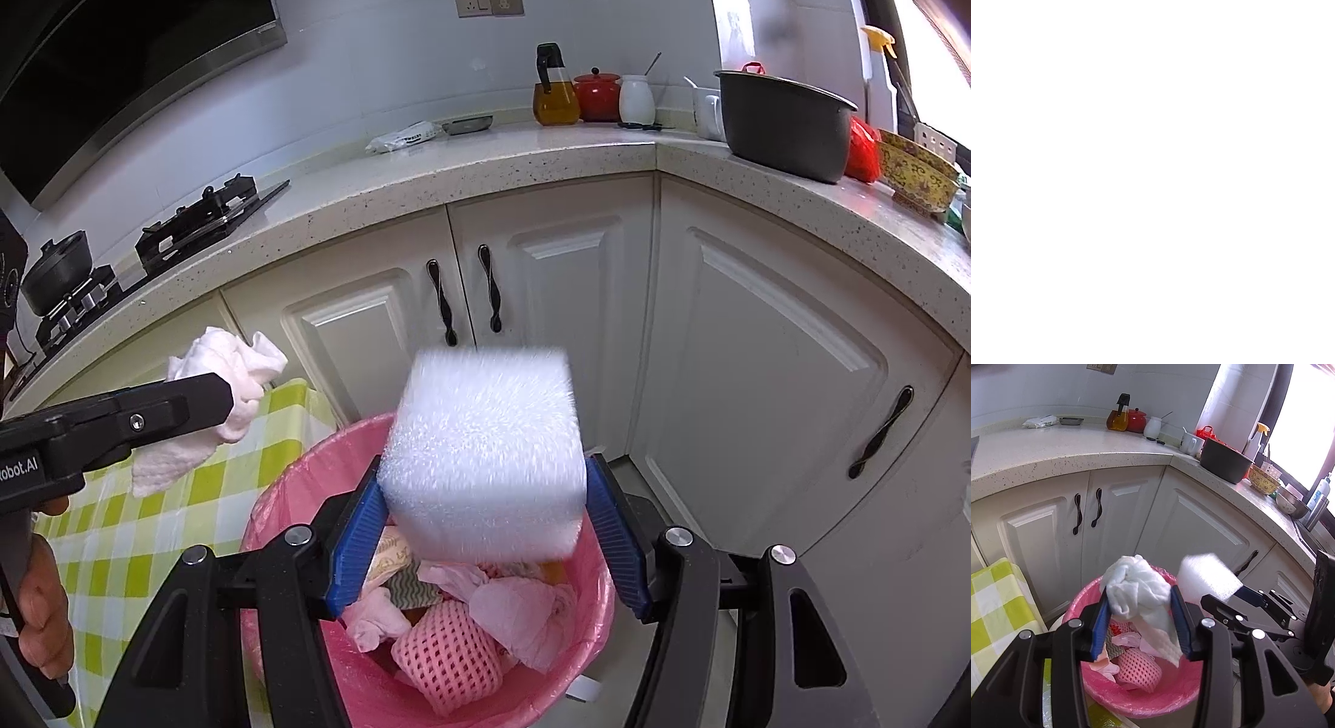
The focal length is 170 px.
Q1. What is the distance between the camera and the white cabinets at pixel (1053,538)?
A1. ~39.3 cm.

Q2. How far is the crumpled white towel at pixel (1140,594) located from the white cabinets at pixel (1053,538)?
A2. ~38.2 cm.

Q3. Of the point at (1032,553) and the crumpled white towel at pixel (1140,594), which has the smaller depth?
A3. The crumpled white towel at pixel (1140,594).

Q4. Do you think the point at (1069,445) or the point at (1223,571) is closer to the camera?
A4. The point at (1223,571).

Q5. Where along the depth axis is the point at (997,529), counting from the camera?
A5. ~24.2 cm.

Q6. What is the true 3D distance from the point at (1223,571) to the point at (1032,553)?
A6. ~42.3 cm.

